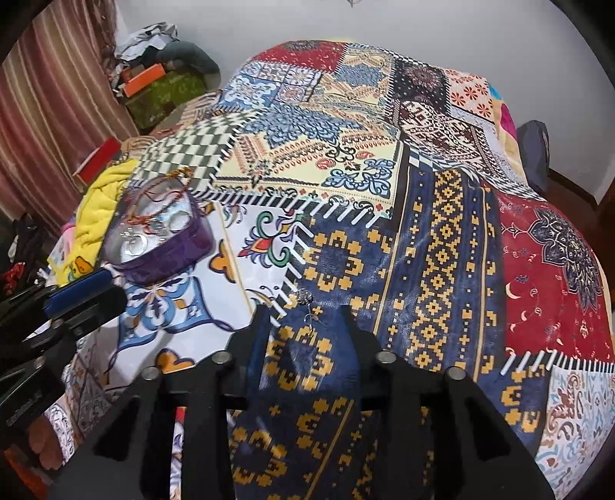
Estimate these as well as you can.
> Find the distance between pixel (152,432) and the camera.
Close to 0.042 metres.
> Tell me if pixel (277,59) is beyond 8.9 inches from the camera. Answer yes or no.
yes
